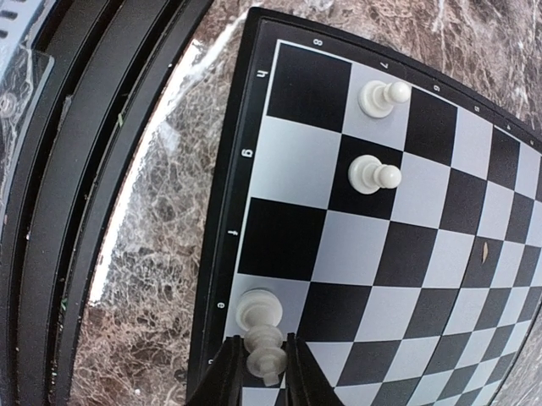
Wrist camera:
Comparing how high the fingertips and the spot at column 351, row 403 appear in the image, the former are higher.
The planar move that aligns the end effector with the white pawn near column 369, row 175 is 4.0 cm right and 5.1 cm up.
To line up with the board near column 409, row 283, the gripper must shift right.
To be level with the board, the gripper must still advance 3.7 cm.
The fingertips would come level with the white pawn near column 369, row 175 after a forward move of 3.8 cm.
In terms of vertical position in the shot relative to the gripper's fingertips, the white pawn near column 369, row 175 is further up.
